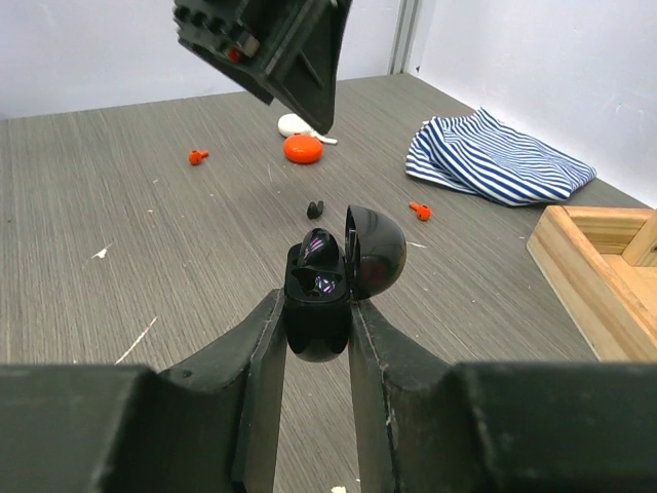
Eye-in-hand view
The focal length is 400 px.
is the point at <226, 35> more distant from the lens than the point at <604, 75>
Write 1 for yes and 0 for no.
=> 0
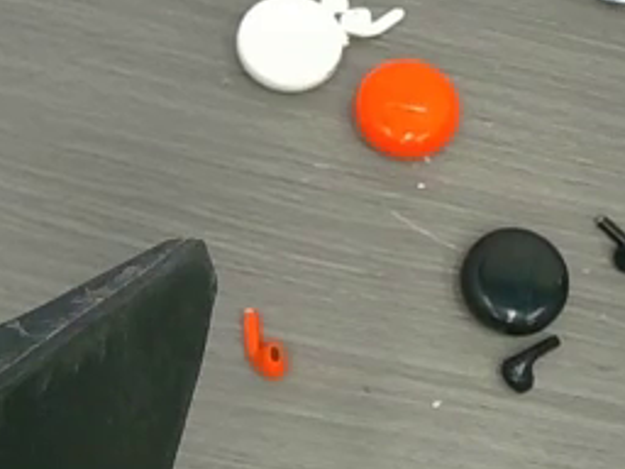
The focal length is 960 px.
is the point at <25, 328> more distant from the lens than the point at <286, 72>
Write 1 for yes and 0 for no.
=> 0
